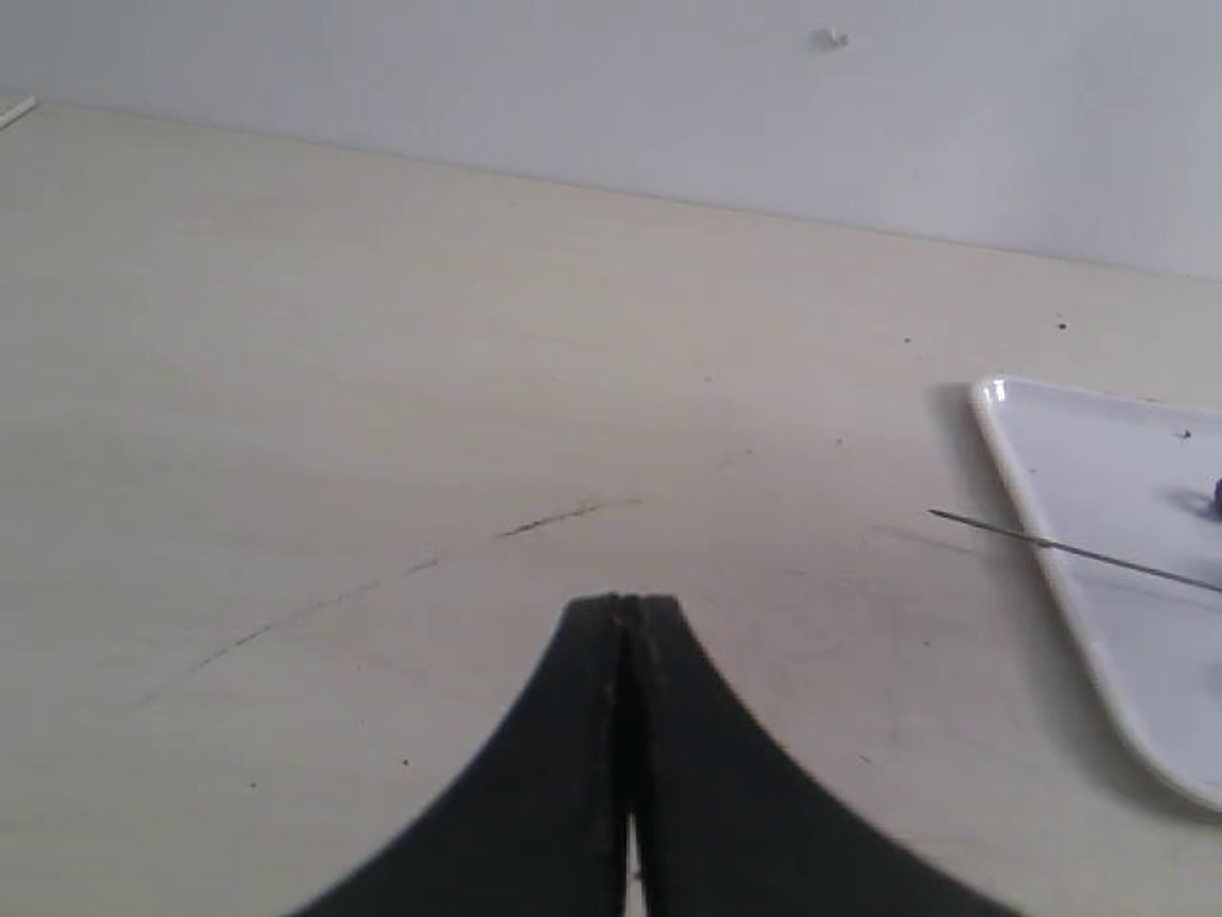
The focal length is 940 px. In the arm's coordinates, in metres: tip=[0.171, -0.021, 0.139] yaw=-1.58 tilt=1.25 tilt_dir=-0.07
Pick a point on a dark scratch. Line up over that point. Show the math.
Dark scratch: pixel (587, 507)
Going straight down, the gripper lands: below the image
Error right in the image ≈ 0.024 m
Error up in the image ≈ 0.206 m
Image right, in the arm's axes = (cos(yaw), sin(yaw)) = (cos(-1.58), sin(-1.58)) = (-0.009, -1.000)
Image up, in the arm's axes = (-sin(yaw), cos(yaw)) = (1.000, -0.009)
Move = error right × image right + error up × image up = 0.024 × (-0.009, -1.000) + 0.206 × (1.000, -0.009) = (0.206, -0.026) m
New position = tip + move = (0.171, -0.021) + (0.206, -0.026) = (0.377, -0.047) m
Length of the move = √(0.206² + (-0.026)²) = 0.208 m
Lined up already (within 0.02 m)? 0.208 ≥ 0.02, so no
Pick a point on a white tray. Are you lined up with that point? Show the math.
White tray: pixel (1104, 476)
Going straight down, the gripper lands: below the image
Error right in the image ≈ 0.284 m
Error up in the image ≈ 0.275 m
Image right, in the arm's axes = (cos(yaw), sin(yaw)) = (cos(-1.58), sin(-1.58)) = (-0.009, -1.000)
Image up, in the arm's axes = (-sin(yaw), cos(yaw)) = (1.000, -0.009)
Move = error right × image right + error up × image up = 0.284 × (-0.009, -1.000) + 0.275 × (1.000, -0.009) = (0.272, -0.286) m
New position = tip + move = (0.171, -0.021) + (0.272, -0.286) = (0.443, -0.307) m
Length of the move = √(0.272² + (-0.286)²) = 0.395 m
Lined up (within 0.02 m)? 0.395 ≥ 0.02, so no
